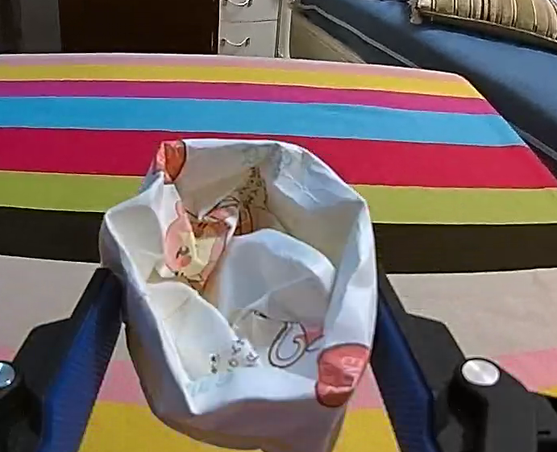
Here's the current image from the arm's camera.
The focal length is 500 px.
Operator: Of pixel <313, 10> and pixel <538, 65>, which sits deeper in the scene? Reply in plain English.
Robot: Pixel <313, 10>, I'd say.
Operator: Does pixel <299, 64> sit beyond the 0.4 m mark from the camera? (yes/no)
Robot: Yes
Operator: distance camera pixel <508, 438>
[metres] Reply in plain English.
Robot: It's roughly 0.063 m from the lens.
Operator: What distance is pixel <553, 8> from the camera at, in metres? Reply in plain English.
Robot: Around 1.176 m.
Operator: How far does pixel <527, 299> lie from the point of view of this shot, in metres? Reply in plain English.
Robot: The depth is 0.261 m.
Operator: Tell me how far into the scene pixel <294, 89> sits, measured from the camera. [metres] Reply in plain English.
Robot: That's 0.470 m.
